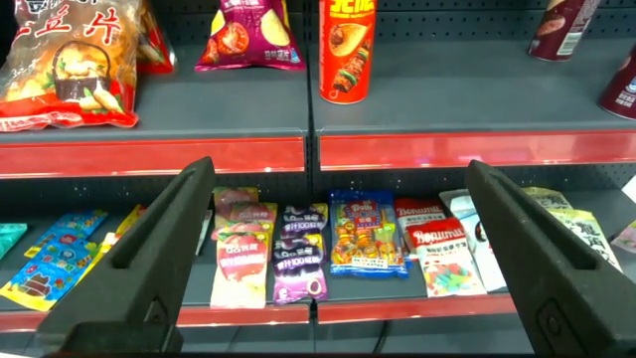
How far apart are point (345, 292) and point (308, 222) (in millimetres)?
186

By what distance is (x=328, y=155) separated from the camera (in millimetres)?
373

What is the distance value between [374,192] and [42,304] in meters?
0.78

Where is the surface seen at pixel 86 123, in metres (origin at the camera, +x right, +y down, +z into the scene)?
(-0.274, -0.072, 0.379)

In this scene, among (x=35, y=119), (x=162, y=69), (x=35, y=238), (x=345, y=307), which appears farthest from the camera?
(x=35, y=238)

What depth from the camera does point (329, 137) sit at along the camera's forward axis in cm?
36.7

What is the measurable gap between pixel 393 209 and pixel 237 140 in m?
0.51

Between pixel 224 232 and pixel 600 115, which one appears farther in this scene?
pixel 224 232

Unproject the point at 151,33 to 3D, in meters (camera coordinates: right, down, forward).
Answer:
(-0.252, -0.227, 0.483)

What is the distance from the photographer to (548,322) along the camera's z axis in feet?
0.28

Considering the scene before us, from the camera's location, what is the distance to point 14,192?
0.85 m

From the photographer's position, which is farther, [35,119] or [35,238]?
[35,238]

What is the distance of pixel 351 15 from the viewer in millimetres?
355

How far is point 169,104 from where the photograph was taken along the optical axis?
1.369ft

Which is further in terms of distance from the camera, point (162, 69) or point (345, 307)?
point (345, 307)

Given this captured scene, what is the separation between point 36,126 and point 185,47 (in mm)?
282

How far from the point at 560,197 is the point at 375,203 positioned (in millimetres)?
502

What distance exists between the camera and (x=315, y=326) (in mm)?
756

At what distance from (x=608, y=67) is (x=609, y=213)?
503mm

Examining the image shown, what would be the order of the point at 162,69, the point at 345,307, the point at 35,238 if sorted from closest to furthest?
1. the point at 162,69
2. the point at 345,307
3. the point at 35,238

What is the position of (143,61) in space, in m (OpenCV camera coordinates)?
(-0.267, -0.187, 0.489)

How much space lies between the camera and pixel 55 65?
0.38m

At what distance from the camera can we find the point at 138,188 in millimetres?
846
